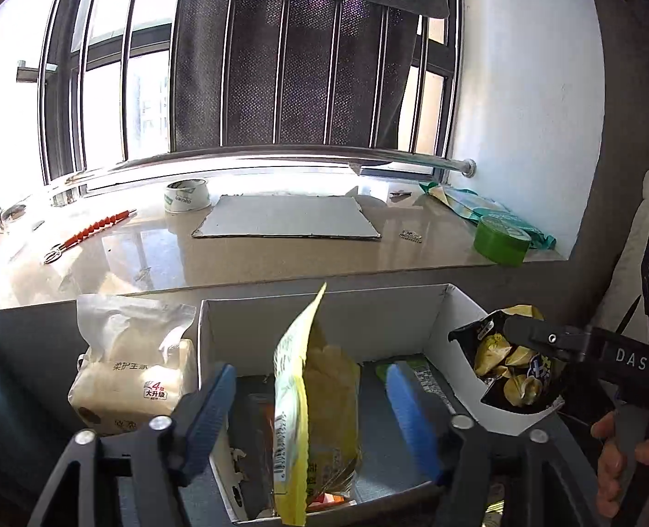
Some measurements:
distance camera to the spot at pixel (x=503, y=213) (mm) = 582
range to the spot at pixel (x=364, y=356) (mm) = 338
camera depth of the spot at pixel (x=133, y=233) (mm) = 385
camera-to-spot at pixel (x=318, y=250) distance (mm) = 369
